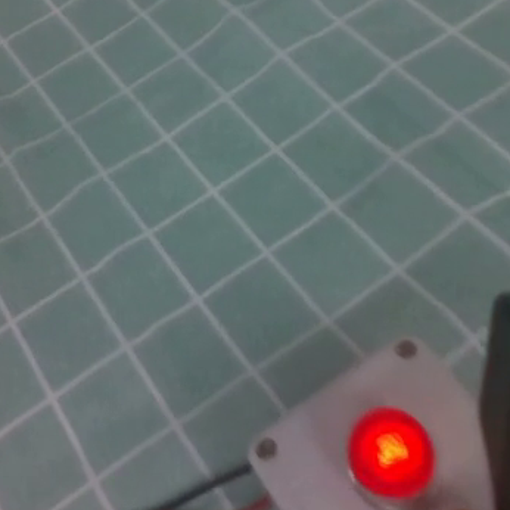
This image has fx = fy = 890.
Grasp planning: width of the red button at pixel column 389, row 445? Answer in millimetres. Best guess: 25 mm.
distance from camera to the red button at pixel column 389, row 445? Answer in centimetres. About 27.0 cm.
